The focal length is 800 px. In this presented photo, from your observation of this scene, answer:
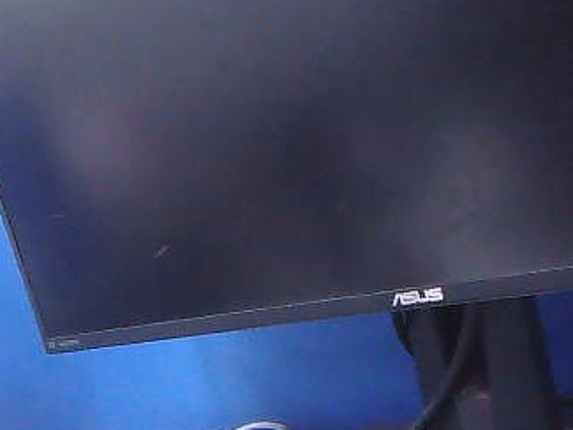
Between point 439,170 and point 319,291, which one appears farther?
point 319,291

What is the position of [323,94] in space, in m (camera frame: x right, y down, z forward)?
(0.020, -0.066, 0.440)

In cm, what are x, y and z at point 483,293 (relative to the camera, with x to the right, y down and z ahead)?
(10.4, 4.1, 42.7)

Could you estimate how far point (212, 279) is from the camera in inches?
20.17

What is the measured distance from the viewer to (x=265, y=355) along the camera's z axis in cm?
68.0

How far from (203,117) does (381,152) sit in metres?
0.116

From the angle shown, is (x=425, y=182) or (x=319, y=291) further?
(x=319, y=291)

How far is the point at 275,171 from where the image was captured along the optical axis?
468 mm

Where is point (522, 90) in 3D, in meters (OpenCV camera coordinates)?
(0.113, -0.060, 0.389)

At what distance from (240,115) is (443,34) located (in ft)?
0.425

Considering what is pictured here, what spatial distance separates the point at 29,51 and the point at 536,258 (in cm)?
35.5

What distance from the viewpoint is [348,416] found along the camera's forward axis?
25.66 inches

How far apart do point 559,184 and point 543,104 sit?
1.54 inches

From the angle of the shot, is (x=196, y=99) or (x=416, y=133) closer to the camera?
(x=416, y=133)

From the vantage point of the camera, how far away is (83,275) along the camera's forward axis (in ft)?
1.863

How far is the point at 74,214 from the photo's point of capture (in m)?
0.557

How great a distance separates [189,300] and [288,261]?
8.4 centimetres

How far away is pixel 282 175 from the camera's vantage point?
0.466 metres

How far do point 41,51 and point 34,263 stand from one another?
158 millimetres

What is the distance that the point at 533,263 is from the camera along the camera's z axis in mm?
410

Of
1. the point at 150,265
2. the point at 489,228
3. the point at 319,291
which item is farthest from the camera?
the point at 150,265

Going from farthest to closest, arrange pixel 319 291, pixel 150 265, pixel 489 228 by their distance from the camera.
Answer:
1. pixel 150 265
2. pixel 319 291
3. pixel 489 228

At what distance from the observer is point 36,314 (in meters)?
0.599
